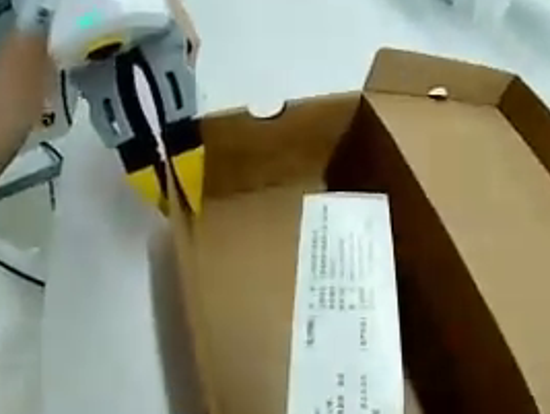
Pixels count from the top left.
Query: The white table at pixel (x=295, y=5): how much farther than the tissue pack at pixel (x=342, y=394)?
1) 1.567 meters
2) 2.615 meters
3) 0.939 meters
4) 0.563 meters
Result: 4)
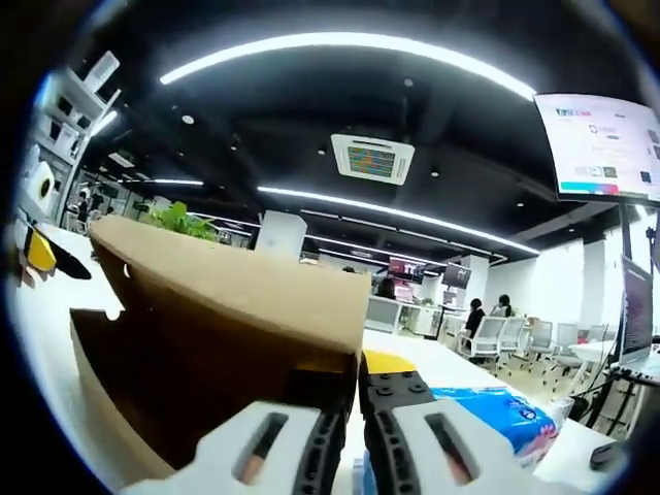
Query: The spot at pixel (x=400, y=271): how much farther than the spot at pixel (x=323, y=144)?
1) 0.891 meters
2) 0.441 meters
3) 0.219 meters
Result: 1)
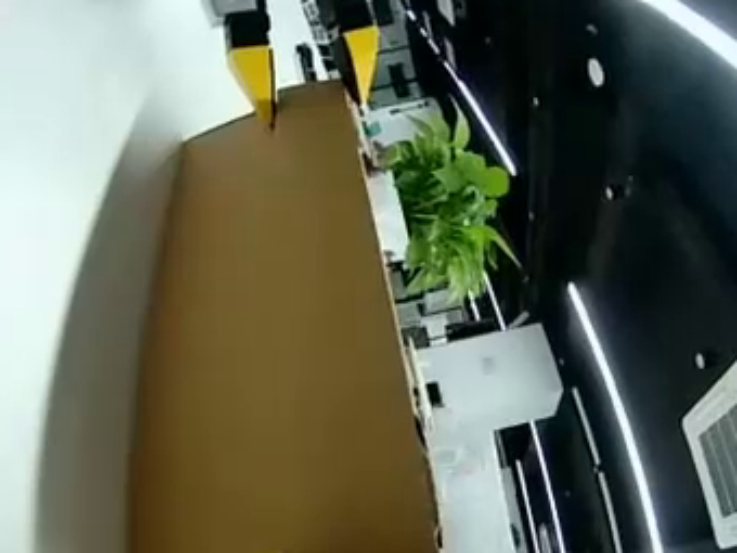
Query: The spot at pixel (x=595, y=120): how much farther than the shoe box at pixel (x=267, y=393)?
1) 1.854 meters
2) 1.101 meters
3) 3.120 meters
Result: 3)
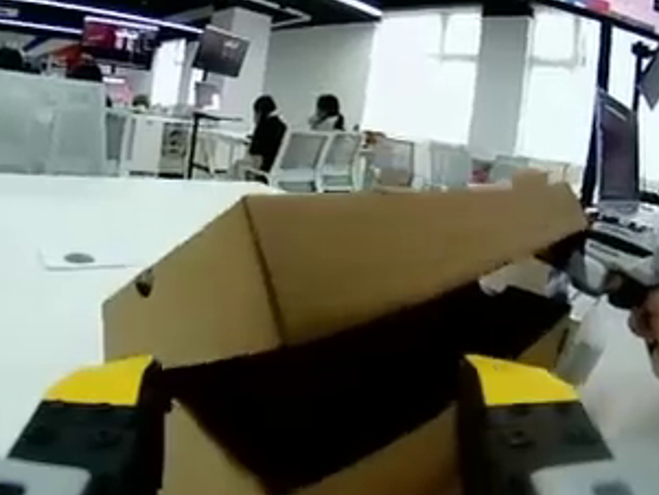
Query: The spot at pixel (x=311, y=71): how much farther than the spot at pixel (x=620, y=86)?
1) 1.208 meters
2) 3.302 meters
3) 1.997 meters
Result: 3)
